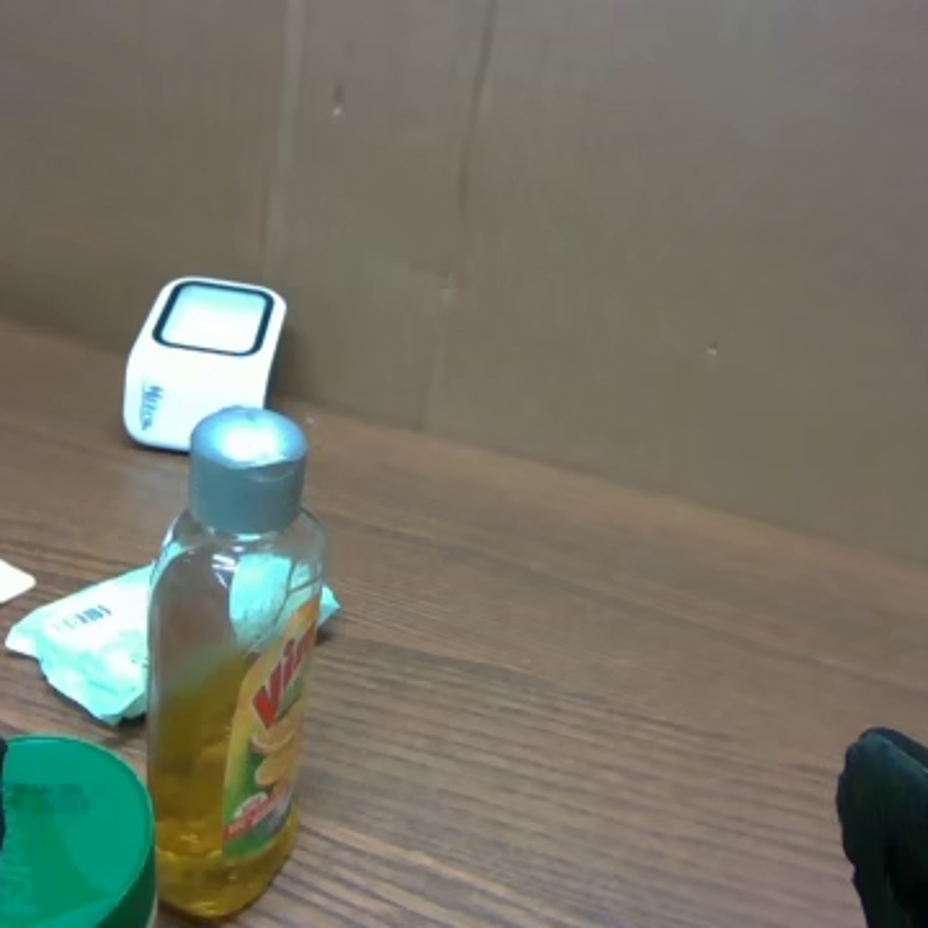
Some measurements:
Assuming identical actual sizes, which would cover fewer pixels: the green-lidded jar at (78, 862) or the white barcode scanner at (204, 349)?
the white barcode scanner
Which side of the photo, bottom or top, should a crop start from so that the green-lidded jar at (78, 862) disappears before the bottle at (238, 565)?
bottom
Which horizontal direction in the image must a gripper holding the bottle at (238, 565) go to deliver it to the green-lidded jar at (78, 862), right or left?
left
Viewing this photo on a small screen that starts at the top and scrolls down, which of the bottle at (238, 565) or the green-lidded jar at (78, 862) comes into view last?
the green-lidded jar
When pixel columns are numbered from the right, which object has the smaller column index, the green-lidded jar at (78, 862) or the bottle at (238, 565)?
the bottle
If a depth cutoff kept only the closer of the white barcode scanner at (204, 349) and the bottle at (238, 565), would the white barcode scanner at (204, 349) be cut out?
yes
